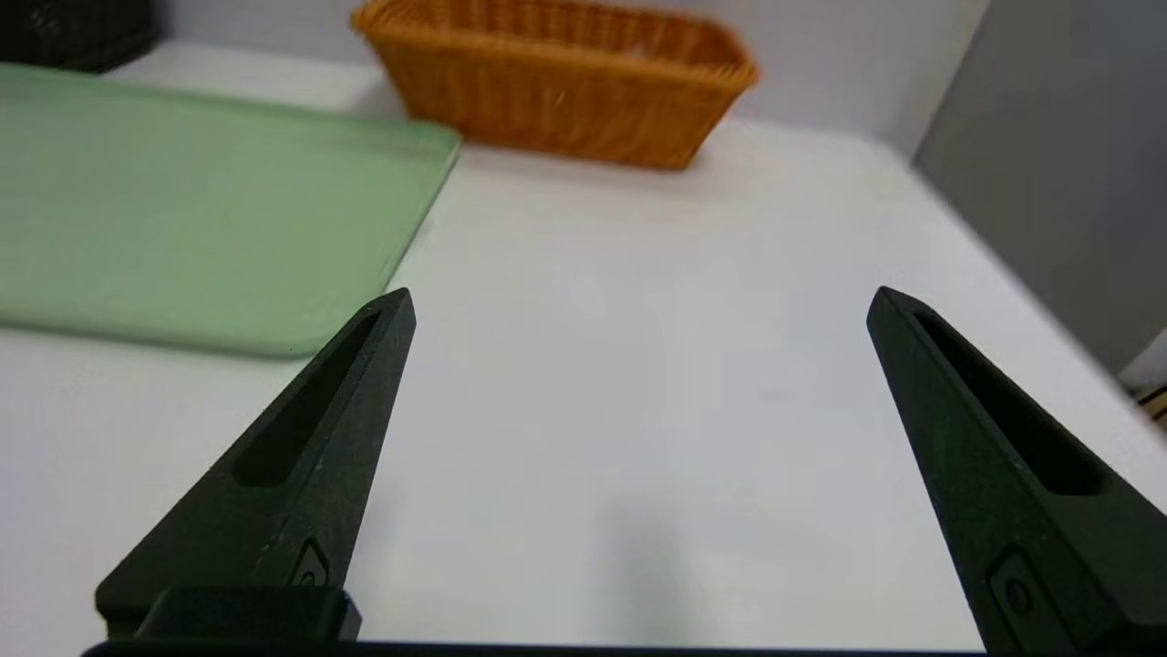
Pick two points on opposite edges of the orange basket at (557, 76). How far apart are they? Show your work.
Physical size ≈ 24.9 cm
Edge pixels: (375, 49), (733, 100)
Apparent size = √((733 − 375)² + (100 − 49)²) = 362 px
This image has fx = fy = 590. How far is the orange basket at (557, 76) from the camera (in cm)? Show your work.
Distance from the camera = focal length × physical size / apparent size = 590 × 24.9 / 362 = 40.6 cm
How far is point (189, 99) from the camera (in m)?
0.44
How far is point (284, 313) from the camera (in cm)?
28.0
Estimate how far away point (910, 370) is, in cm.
10.4
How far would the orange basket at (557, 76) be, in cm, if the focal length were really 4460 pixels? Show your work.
Distance from the camera = focal length × physical size / apparent size = 4460 × 24.9 / 362 = 306.8 cm
